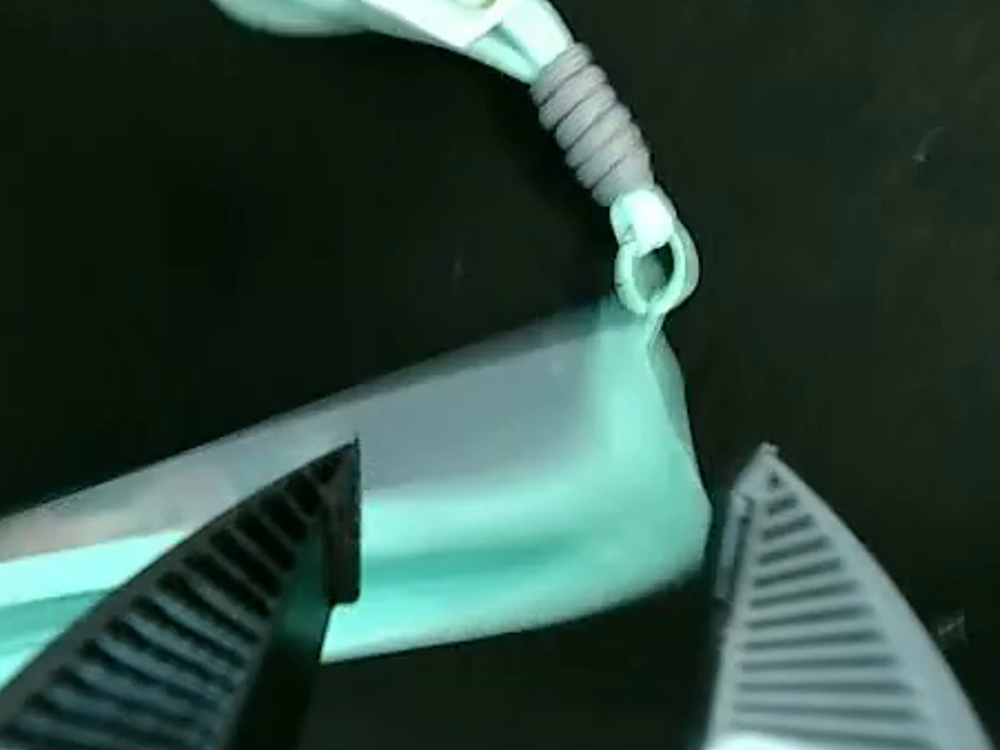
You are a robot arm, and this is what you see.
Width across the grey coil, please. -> 15 millimeters
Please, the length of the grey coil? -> 32 millimeters
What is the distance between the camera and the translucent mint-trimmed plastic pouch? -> 214 millimeters
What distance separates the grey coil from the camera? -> 216 millimeters
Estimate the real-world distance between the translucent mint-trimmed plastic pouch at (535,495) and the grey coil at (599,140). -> 77 millimeters
